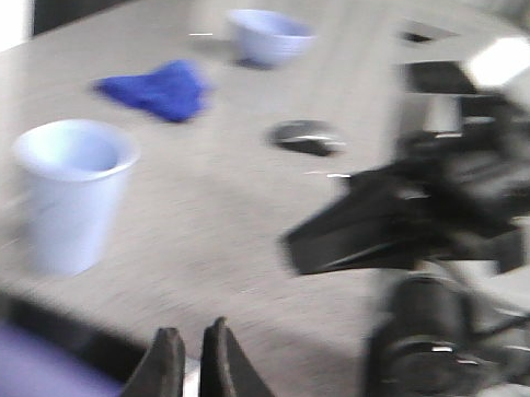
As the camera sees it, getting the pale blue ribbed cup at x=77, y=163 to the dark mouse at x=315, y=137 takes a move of 26.4 centimetres right, 6.3 centimetres up and 29.3 centimetres forward.
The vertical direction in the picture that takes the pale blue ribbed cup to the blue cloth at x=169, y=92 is up.
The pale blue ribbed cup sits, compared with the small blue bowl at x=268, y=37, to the left in the photo.
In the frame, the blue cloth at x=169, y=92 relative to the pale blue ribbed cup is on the right.
